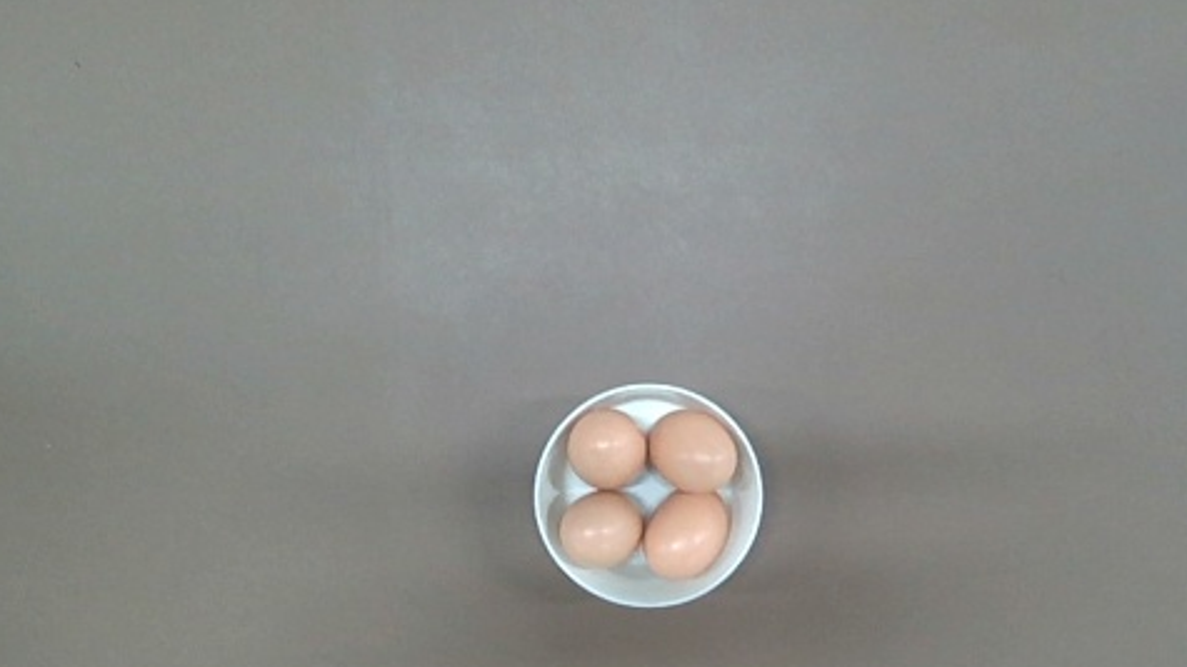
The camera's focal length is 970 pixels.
<question>Which is more likely to get stuck when fed through a small hole, the orange-brown egg near (603,525) or the bowl near (630,585)?</question>
<answer>the bowl</answer>
<question>Is the statement that the orange-brown egg near (603,525) outsizes the bowl near (630,585) in real life untrue?</question>
<answer>yes</answer>
